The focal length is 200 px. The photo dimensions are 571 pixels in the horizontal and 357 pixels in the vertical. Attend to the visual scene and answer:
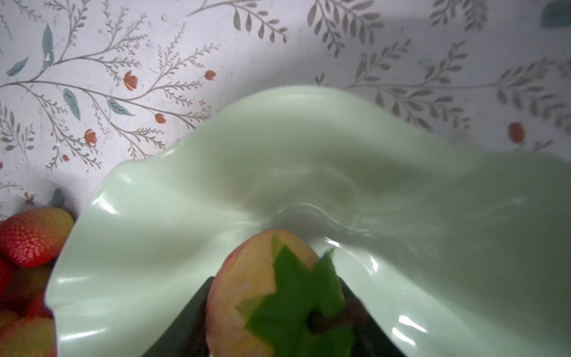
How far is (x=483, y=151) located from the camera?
99mm

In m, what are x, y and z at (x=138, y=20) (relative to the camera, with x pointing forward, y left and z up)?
(0.127, 0.088, 0.092)

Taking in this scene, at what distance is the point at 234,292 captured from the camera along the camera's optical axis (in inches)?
2.79

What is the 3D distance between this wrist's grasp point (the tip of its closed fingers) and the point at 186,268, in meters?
0.055

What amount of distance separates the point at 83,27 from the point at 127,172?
0.137 m

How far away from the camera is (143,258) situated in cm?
9.6

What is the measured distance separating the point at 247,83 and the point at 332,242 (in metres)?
0.100

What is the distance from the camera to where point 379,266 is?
0.112 m

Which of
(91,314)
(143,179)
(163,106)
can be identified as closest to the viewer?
(143,179)

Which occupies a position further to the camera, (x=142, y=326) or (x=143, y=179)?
(x=142, y=326)

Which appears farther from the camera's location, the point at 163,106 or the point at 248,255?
the point at 163,106

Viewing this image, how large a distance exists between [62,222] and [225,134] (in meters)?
0.175

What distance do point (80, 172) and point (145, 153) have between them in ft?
0.205

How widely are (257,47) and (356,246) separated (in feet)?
0.395

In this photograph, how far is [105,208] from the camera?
8.0cm

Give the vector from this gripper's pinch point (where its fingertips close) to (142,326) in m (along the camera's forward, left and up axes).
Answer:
(0.018, 0.073, -0.029)

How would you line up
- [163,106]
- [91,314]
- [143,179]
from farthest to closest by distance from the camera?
1. [163,106]
2. [91,314]
3. [143,179]

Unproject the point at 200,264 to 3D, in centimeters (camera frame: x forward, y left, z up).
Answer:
(12.0, 4.5, -5.0)

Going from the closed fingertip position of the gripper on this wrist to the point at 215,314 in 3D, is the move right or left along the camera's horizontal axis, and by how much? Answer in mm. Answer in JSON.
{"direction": "left", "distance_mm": 20}

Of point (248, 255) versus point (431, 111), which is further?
point (431, 111)

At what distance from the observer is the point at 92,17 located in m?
0.134

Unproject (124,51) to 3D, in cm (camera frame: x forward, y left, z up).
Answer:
(13.2, 10.0, 7.6)

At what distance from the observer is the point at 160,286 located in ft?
0.365

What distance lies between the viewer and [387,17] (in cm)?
10.0

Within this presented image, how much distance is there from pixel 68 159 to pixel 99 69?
7.1cm

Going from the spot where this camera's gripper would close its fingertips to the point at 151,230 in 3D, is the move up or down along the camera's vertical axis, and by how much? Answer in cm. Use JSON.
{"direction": "up", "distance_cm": 2.6}

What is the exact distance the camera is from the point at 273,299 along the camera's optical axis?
67 mm
